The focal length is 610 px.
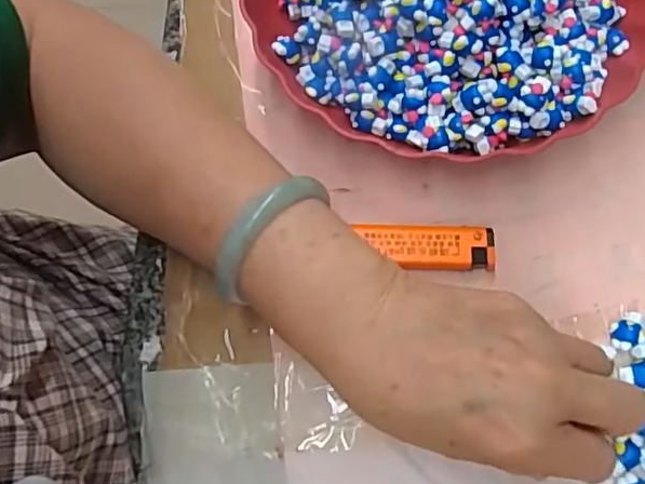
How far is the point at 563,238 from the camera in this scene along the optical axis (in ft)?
1.091

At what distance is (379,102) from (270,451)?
19.0 cm

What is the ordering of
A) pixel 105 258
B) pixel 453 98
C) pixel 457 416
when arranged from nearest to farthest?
pixel 457 416 → pixel 453 98 → pixel 105 258

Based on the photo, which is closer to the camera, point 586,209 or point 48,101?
point 48,101

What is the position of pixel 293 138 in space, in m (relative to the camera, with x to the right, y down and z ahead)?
(-0.017, -0.062, 0.365)

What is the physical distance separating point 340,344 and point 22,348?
11.6 cm

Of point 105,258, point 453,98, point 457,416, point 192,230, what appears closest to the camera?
point 457,416

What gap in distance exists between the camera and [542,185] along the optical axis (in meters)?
0.341

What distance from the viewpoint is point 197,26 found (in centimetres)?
39.0

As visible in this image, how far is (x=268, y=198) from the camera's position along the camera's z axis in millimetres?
267

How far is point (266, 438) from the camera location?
1.047 feet

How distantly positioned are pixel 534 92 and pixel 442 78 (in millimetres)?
50

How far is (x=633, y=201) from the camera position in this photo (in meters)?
0.334

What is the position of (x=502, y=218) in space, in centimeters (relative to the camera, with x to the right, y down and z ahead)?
(10.2, -1.3, 33.5)

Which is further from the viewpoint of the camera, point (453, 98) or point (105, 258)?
point (105, 258)

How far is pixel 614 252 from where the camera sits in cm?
32.7

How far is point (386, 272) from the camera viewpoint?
0.267m

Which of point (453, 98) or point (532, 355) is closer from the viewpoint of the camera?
point (532, 355)

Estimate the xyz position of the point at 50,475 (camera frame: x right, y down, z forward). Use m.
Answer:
(-0.090, 0.078, 0.229)

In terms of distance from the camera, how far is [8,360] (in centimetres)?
23.1

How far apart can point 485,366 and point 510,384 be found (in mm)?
11

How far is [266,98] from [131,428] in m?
0.196

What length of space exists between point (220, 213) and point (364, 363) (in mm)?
90
